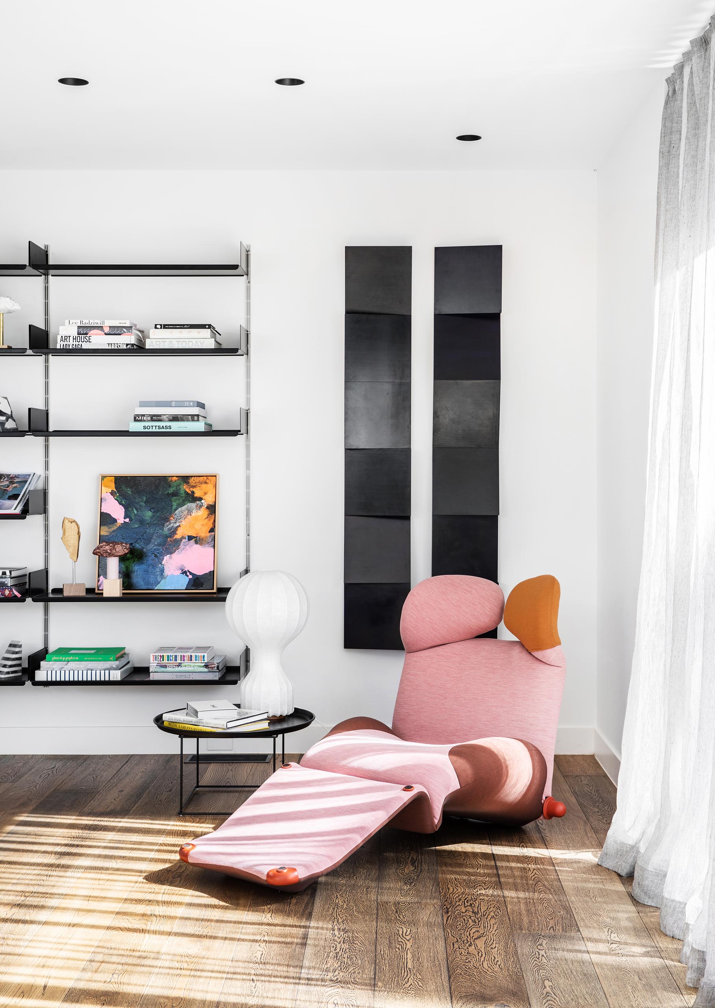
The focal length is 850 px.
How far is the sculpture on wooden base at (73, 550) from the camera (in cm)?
388.5
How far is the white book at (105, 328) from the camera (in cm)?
382.0
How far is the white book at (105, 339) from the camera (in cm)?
379.7
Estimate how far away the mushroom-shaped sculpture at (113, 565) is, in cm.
381.4
